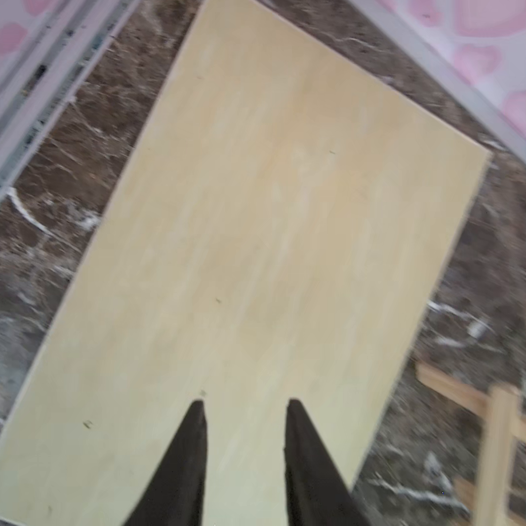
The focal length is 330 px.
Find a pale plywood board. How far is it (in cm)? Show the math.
Position in the image: (264, 261)
Opposite edges: (92, 242), (393, 382)
Size in pixels = sqrt((393 - 92)^2 + (382 - 242)^2) = 332 px
True size ≈ 30.1 cm
Depth = focal length * true size / size in pixels = 330 * 30.1 / 332 = 29.9 cm
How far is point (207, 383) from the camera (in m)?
0.28
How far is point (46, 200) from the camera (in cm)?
26.9
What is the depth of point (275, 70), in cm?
28.9
